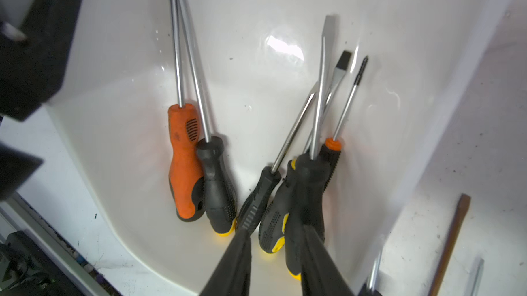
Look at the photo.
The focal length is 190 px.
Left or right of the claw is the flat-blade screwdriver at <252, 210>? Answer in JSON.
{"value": "left"}
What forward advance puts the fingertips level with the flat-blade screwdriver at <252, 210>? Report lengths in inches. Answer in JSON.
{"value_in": 1.8}
